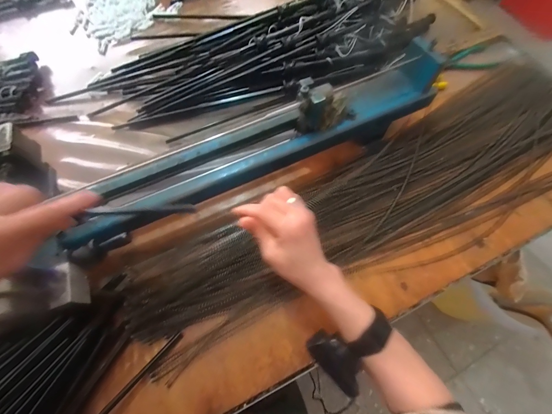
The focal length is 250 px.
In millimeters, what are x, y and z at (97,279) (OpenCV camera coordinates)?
(-298, 122, 410)

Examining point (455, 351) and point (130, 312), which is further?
point (455, 351)

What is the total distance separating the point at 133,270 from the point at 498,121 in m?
0.744

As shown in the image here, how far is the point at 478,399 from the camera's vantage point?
0.863m

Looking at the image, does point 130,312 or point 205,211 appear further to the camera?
point 205,211

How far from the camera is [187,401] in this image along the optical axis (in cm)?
34.1

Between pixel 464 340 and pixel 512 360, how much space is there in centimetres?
15.7

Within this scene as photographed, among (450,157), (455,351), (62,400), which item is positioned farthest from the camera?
(455,351)

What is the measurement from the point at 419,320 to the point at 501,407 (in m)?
0.349

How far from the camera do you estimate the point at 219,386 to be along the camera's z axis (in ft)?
1.155

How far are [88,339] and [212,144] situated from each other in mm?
342

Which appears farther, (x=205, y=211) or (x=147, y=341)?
(x=205, y=211)

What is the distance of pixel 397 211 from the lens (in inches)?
16.94

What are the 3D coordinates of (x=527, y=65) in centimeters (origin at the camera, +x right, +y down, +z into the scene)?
(55.9, -31.5, 54.9)

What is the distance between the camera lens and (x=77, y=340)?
1.149 feet

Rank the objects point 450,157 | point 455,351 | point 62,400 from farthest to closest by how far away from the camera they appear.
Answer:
point 455,351, point 450,157, point 62,400

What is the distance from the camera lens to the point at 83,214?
35.7cm

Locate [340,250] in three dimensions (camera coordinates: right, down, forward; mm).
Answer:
(107, 72, 408)

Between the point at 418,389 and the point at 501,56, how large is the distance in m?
0.723

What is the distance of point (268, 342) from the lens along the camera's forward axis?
0.372 m

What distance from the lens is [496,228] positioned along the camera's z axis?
1.381 ft

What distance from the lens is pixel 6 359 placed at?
34.0 centimetres

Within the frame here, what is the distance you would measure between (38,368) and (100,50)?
87.5 centimetres
